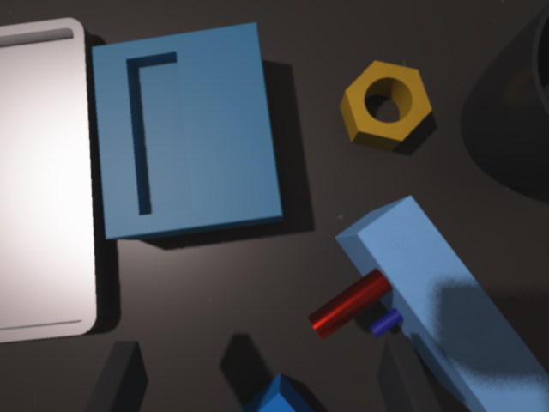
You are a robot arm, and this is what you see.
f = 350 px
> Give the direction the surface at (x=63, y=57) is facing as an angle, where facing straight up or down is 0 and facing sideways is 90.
Approx. 0°
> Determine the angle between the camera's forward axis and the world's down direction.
Approx. 7°
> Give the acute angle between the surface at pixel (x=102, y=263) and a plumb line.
Approx. 0°
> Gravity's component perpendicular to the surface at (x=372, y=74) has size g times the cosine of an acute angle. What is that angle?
Approx. 0°
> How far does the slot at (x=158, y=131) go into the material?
Approx. 0.3 inches
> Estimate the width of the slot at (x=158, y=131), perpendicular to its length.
Approx. 1.0 inches
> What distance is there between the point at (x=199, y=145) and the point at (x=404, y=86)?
Approx. 4.3 inches
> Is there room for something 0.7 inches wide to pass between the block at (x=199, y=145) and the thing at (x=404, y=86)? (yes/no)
Yes
